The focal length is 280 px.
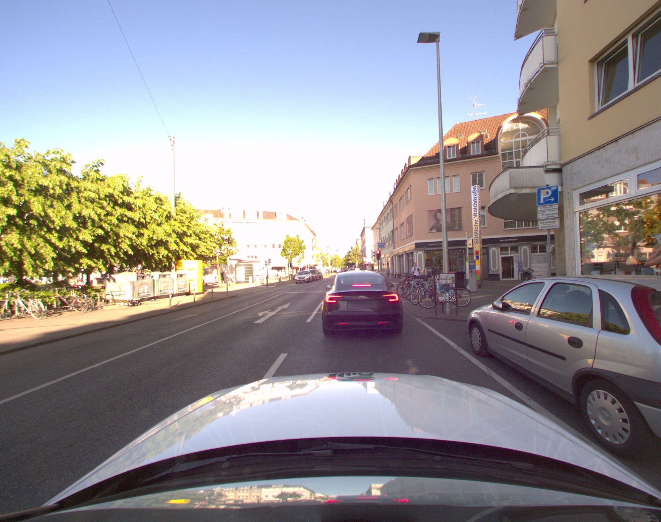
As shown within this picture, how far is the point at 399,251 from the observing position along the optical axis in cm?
3494

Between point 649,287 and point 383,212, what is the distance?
4628 centimetres

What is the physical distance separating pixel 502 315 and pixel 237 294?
63.1 feet

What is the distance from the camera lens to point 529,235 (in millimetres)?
22933

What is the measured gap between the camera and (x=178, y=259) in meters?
21.0

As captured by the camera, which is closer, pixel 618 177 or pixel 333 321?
pixel 333 321

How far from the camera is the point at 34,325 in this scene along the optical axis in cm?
977

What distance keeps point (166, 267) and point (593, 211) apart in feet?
75.6

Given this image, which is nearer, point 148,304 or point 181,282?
point 148,304

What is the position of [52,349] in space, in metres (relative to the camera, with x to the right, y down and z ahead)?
(-6.20, 1.96, 6.63)

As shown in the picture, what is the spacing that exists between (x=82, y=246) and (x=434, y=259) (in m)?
28.3

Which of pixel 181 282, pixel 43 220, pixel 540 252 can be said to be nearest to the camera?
pixel 43 220

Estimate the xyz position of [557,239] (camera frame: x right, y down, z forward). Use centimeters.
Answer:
(875, -82, 1027)

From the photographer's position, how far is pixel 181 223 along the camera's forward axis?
69.6 feet

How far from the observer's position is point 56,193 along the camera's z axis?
11950 millimetres

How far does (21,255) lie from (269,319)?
9983mm

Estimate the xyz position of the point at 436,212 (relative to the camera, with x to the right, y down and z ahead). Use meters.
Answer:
(10.11, -4.58, 26.16)

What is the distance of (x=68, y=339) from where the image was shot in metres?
7.98

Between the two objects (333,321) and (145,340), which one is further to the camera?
(145,340)

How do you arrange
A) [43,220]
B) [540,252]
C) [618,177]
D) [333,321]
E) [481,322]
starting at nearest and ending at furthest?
[481,322], [333,321], [618,177], [43,220], [540,252]

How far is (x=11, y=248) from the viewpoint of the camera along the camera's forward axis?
10735 mm

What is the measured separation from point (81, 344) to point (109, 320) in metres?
4.07

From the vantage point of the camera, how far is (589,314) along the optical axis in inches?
95.2
